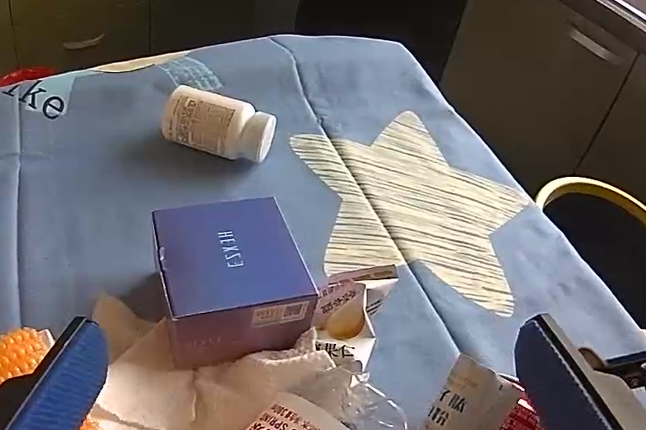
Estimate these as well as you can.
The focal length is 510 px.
Operator: Should the camera pan left to bring the white pill bottle near x=207, y=121 to the centre of the shot?
Robot: Yes.
Operator: If one arm comes in from the left edge of the photo and another from the right, which arm is farther from the white pill bottle near x=207, y=121, right or left?
Robot: Right.
